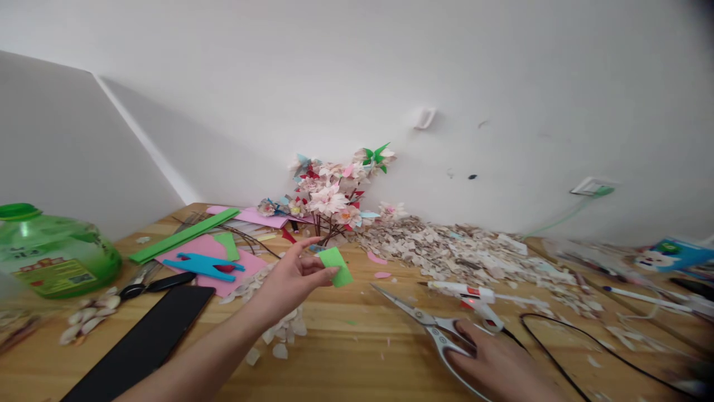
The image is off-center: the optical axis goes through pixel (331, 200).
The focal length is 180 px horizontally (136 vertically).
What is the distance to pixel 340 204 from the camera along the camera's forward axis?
379 mm

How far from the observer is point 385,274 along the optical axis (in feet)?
1.353

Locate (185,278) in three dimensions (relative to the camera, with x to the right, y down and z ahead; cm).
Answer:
(-27.7, 19.6, 33.5)

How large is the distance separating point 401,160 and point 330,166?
0.225 meters

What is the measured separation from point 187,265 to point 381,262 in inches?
16.90

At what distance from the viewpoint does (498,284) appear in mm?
429

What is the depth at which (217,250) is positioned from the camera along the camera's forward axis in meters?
0.405

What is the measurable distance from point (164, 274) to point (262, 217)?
0.842ft

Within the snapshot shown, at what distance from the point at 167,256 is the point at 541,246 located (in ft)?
3.716

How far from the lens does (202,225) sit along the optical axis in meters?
0.480

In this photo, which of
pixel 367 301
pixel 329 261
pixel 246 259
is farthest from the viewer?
pixel 246 259

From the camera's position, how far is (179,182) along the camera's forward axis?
1.837 ft

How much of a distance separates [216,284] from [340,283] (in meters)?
0.259

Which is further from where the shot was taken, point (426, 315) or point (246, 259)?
point (246, 259)

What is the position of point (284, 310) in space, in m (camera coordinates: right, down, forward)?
(-0.046, 0.143, 0.174)

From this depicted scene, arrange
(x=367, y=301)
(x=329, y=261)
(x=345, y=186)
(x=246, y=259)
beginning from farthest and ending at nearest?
(x=345, y=186)
(x=246, y=259)
(x=367, y=301)
(x=329, y=261)

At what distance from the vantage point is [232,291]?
0.326 meters

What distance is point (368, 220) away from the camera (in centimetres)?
42.4

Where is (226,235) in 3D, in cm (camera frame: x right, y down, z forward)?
(-26.6, 11.8, 45.2)

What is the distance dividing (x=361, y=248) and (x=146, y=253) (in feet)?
1.622

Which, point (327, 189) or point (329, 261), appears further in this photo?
point (327, 189)

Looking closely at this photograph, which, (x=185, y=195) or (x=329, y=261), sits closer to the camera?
(x=329, y=261)

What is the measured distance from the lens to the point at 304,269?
0.788 feet
